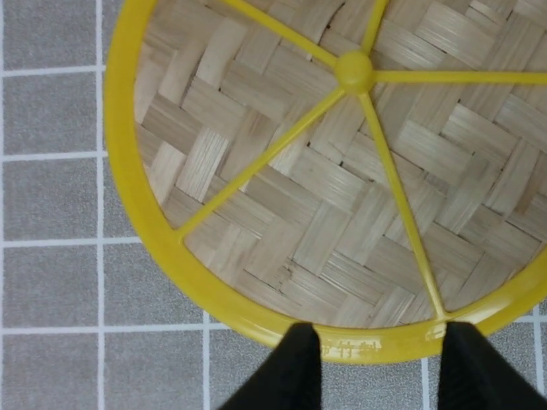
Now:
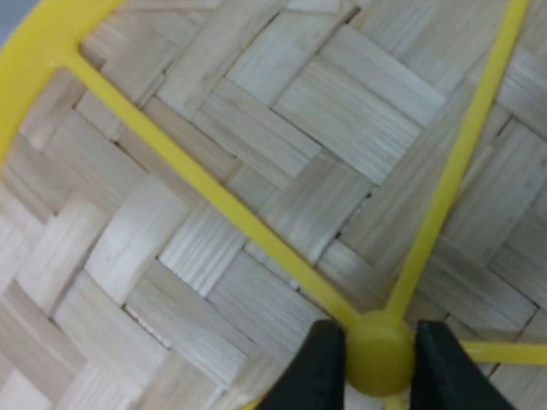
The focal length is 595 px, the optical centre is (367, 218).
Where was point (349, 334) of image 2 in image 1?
moved
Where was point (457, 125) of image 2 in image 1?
out of view
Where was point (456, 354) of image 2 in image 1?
on the gripper
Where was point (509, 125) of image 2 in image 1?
out of view
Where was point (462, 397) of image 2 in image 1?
on the gripper
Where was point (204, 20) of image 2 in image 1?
out of view
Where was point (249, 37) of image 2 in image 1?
out of view
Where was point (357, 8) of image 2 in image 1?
out of view
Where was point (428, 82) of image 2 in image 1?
out of view
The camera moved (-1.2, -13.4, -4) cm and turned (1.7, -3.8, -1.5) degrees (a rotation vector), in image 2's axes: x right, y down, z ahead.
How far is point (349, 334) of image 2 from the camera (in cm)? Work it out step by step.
Match in image 1: it moved, so can't triangulate
Depth by eye ~ 12.1 cm
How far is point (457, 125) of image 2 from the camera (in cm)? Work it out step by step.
Match in image 1: out of view, so can't triangulate
Depth by eye ~ 13.4 cm
